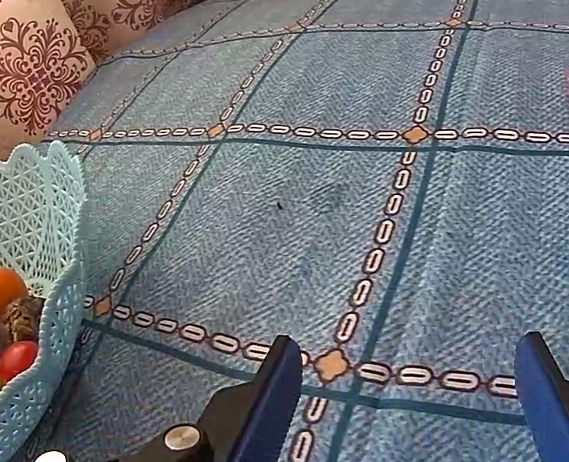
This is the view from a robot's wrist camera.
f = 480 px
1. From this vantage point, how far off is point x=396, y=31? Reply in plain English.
Maybe 0.313 m.
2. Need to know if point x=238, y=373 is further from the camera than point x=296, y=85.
No
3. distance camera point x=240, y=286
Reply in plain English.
Estimated at 0.205 m.
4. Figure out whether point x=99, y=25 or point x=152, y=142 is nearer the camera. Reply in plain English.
Point x=152, y=142, it seems.
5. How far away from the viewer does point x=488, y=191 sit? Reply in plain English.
About 0.193 m.
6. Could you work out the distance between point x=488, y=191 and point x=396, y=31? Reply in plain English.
roughly 0.174 m
